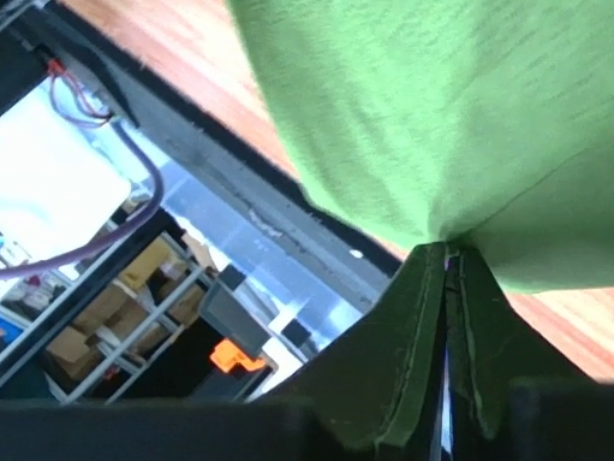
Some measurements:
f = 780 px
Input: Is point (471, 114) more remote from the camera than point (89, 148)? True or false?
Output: False.
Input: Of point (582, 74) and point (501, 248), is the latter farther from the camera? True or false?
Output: True.
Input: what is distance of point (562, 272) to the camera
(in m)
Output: 0.127 m.
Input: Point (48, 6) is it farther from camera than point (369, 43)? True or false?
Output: True.
